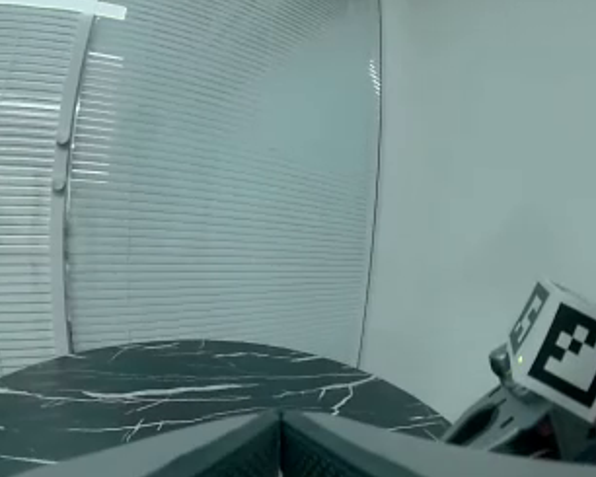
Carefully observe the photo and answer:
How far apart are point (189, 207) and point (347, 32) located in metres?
0.965

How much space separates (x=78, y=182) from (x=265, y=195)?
0.520m

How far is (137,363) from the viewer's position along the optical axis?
0.524 meters

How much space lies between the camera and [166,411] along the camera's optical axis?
0.378m

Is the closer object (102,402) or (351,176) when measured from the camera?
(102,402)

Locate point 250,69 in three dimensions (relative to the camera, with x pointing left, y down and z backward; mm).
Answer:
(139, -527, -843)

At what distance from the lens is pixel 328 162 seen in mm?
1043

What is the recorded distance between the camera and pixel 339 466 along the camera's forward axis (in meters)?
0.068

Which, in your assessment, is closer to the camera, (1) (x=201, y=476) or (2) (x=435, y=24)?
(1) (x=201, y=476)

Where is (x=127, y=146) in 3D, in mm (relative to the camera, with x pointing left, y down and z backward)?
(418, -236, -652)

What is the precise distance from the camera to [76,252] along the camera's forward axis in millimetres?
588

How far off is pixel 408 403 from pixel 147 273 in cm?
66.5

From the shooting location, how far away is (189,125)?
2.448 feet

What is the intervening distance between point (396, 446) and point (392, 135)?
1268 millimetres

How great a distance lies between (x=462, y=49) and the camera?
1007 mm

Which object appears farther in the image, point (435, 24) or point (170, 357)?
point (435, 24)

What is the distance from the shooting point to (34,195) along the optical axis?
0.518 m

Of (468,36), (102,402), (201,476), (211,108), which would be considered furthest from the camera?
(468,36)

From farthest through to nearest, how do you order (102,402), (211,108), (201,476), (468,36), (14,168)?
(468,36), (211,108), (14,168), (102,402), (201,476)

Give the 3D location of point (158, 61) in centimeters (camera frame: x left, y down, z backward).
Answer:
(36.1, -48.2, -67.9)

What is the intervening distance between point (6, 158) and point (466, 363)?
1.482 metres

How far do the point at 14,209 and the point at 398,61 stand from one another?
1.441m

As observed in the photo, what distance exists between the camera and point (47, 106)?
522 millimetres
